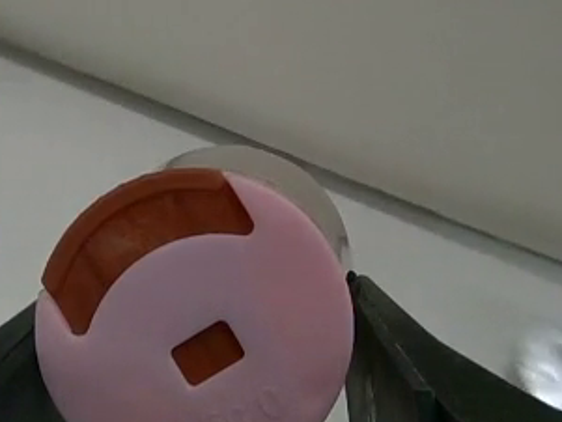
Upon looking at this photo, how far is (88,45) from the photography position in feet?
2.213

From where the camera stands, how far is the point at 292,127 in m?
0.616

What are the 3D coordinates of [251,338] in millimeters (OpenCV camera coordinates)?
(-4, 18, 107)

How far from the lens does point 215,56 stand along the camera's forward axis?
23.65 inches

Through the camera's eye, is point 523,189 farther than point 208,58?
No

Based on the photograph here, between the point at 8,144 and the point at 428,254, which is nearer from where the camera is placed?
the point at 428,254

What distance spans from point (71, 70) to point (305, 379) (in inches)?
25.64

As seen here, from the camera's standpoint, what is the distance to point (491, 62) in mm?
476

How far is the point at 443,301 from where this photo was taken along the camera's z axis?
1.758ft

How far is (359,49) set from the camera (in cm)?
52.1

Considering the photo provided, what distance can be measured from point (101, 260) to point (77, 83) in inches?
24.56

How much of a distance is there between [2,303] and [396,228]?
30.3 cm

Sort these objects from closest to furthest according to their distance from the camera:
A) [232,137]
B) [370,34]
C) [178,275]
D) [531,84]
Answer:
[178,275], [531,84], [370,34], [232,137]

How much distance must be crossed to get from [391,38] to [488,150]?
107 mm

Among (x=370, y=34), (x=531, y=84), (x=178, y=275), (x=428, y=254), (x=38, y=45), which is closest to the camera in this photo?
(x=178, y=275)

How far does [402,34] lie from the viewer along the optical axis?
49.4 cm

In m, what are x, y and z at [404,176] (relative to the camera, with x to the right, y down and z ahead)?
(0.097, -0.027, 0.589)

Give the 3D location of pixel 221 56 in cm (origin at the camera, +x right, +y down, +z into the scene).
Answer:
(-4.9, -12.5, 59.7)

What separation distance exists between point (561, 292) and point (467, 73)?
0.176 m

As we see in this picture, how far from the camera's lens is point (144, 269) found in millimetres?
105

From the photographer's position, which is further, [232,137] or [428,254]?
[232,137]

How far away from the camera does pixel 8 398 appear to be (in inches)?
3.69
